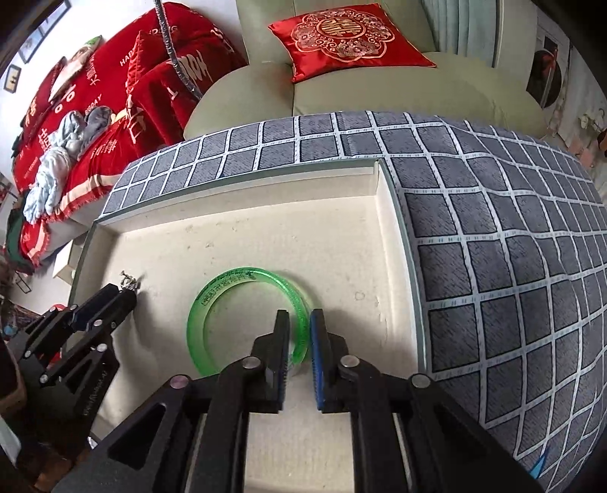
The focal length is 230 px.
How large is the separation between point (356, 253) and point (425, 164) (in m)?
0.107

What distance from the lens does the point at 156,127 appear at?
544 mm

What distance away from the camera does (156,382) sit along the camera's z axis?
0.130 metres

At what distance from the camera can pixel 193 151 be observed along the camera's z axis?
24.0 cm

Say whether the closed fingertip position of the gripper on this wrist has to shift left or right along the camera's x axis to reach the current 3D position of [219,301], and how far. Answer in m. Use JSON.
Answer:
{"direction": "left", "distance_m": 0.051}

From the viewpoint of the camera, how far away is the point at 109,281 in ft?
0.598

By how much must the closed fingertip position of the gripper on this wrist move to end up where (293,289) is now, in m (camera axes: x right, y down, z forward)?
(-0.004, -0.019, 0.007)

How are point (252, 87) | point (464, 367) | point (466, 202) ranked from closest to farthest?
point (464, 367), point (466, 202), point (252, 87)

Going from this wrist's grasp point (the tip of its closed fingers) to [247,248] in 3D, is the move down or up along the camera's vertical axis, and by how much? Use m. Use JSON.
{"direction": "up", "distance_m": 0.044}

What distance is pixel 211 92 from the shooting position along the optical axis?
463 millimetres

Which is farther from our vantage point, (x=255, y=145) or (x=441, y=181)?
(x=255, y=145)

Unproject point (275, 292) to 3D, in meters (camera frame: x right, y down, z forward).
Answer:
(-0.013, 0.020, 0.142)

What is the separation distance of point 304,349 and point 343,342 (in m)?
0.034

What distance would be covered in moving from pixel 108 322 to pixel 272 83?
1.940 ft

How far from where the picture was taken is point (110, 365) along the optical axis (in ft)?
0.306

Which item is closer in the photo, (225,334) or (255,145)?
(225,334)

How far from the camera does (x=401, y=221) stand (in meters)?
0.112

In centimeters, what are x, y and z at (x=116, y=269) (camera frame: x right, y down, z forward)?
(-18.6, 1.0, 18.7)

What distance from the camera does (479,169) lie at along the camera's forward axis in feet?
0.493

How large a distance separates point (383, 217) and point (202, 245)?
0.437 ft

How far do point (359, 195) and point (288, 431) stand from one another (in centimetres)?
15.9

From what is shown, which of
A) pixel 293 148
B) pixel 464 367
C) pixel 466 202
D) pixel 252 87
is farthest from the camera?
pixel 252 87

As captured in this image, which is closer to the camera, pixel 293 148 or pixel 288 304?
pixel 288 304

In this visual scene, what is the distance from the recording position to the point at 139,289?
0.167 meters

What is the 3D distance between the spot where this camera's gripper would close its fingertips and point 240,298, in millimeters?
41

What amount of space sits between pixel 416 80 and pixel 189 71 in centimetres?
70.8

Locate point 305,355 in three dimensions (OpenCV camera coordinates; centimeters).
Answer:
(0.4, 5.2, 12.0)
